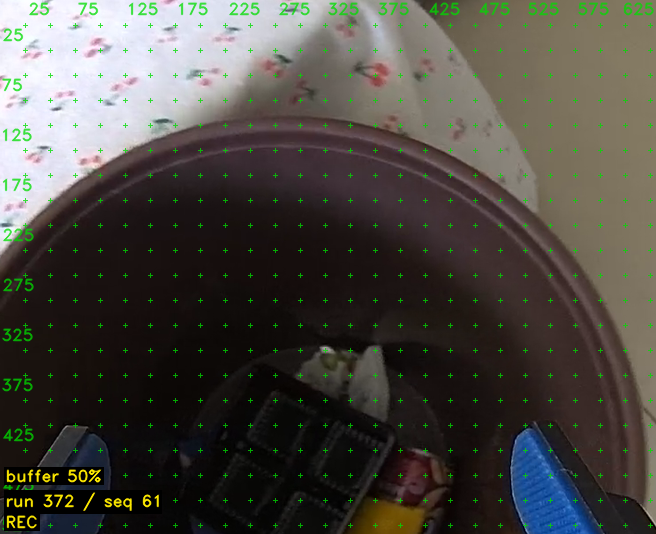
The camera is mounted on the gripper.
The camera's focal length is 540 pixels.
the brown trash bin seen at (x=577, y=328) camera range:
21.4 cm.
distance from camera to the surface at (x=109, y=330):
26.7 cm.
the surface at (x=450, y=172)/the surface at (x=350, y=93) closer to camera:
The surface at (x=450, y=172).
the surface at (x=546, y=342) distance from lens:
23.7 cm.
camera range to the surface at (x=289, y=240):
28.7 cm.
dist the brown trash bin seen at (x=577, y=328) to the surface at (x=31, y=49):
31.7 cm.
